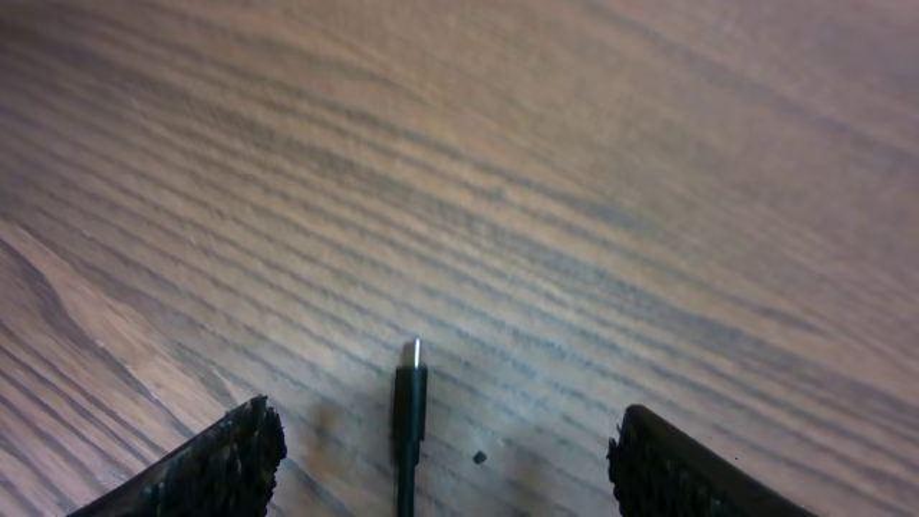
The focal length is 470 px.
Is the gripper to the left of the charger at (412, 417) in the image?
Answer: Nope.
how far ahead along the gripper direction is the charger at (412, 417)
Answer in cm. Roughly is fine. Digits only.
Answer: 3
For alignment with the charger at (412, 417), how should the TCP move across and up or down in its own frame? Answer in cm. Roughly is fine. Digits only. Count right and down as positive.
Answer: [-1, 3]
